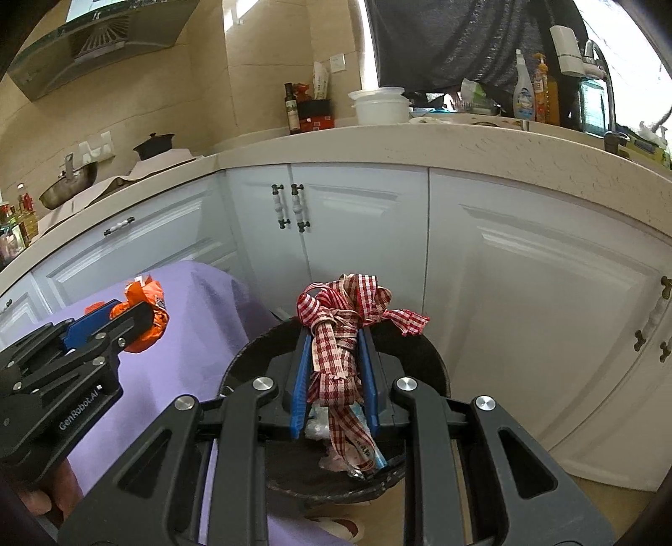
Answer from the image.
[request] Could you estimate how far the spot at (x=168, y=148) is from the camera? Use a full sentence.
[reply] The camera sees the spot at (x=168, y=148) at a depth of 818 millimetres.
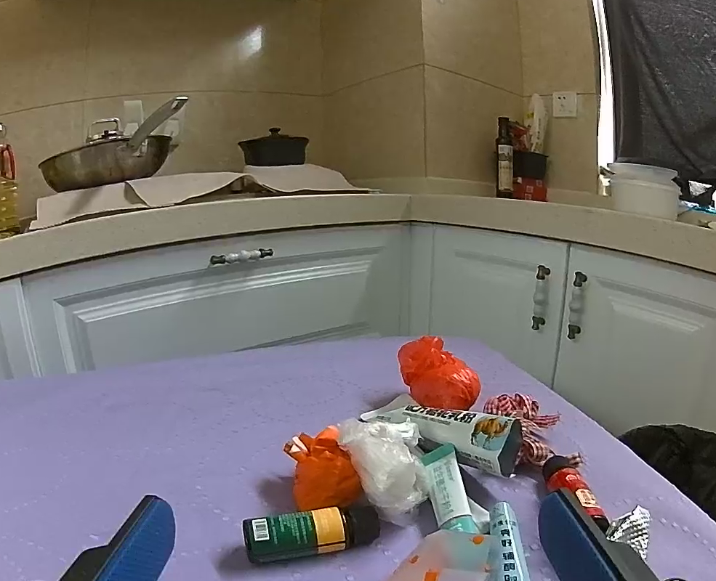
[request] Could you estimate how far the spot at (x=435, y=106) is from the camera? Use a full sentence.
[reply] The camera sees the spot at (x=435, y=106) at a depth of 1089 millimetres.
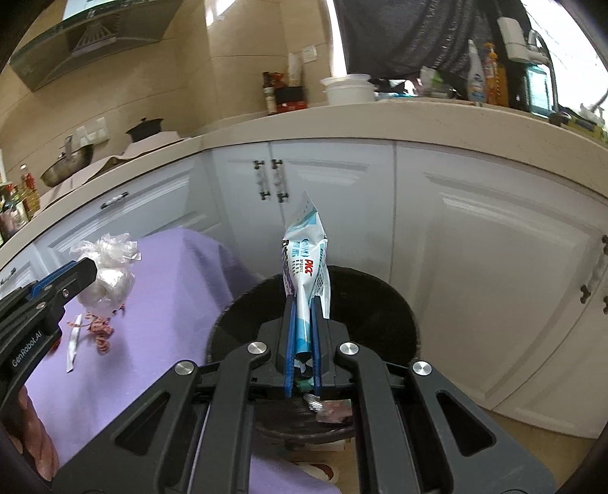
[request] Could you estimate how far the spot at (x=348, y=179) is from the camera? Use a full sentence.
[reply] The camera sees the spot at (x=348, y=179) at a depth of 450 millimetres.
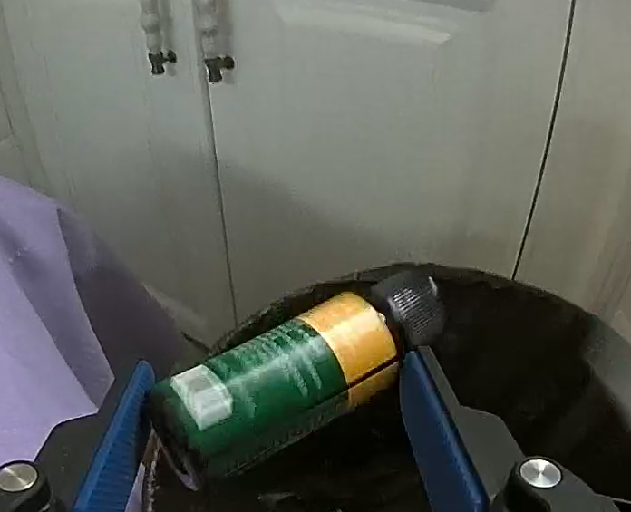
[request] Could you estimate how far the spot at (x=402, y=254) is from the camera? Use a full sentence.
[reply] The camera sees the spot at (x=402, y=254) at a depth of 534 millimetres.
